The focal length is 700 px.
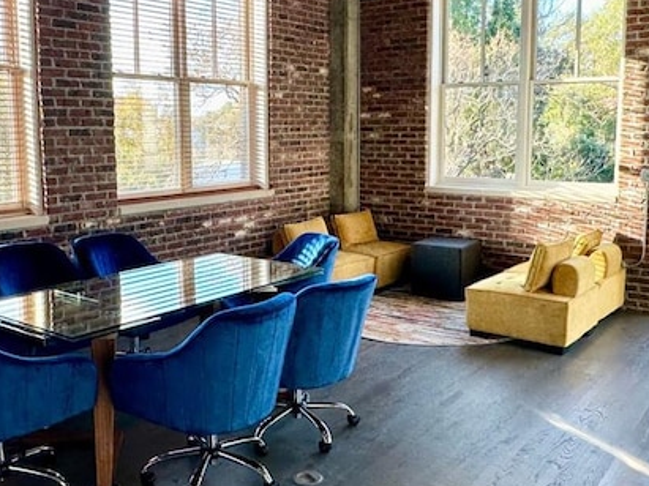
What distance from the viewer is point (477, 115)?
673 cm

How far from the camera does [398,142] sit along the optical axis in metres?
7.10

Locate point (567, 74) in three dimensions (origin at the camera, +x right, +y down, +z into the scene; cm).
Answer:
(215, -149, 618)

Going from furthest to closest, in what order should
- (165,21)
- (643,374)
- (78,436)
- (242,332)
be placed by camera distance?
(165,21) → (643,374) → (78,436) → (242,332)

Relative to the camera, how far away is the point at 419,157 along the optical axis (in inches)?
275

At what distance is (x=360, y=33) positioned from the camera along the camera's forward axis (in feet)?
23.4

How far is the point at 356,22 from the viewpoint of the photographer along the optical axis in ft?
23.2

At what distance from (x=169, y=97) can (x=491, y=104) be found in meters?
3.05

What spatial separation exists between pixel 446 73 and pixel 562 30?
3.83 ft

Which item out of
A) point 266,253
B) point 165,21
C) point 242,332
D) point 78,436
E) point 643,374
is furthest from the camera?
point 266,253

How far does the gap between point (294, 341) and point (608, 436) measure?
1.66m

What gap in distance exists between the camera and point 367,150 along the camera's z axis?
289 inches

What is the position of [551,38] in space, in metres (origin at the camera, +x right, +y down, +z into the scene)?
(2.03, -1.83, 6.22)

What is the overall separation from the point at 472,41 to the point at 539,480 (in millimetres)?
4619

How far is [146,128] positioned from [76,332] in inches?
111

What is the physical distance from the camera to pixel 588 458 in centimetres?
335

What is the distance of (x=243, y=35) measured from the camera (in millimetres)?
6163

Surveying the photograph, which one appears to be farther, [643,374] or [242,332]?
[643,374]

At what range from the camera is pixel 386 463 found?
10.8ft

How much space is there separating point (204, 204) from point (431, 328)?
211 centimetres

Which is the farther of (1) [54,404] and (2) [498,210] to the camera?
(2) [498,210]

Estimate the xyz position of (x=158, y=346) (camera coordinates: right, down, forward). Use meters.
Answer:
(-1.15, 0.71, 4.86)

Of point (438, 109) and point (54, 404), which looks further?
point (438, 109)
